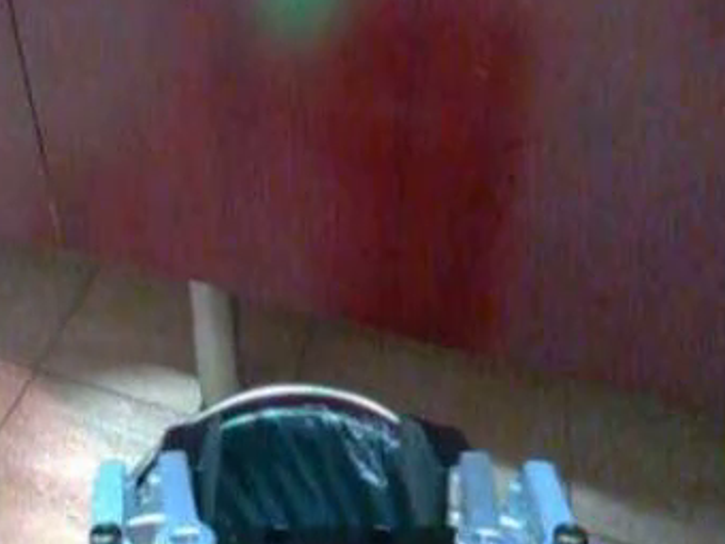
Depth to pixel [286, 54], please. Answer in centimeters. 48
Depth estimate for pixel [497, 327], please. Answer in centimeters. 56
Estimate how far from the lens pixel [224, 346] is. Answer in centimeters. 71
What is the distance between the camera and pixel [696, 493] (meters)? 0.77
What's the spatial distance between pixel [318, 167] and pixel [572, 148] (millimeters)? 177
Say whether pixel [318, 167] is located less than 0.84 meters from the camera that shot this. yes
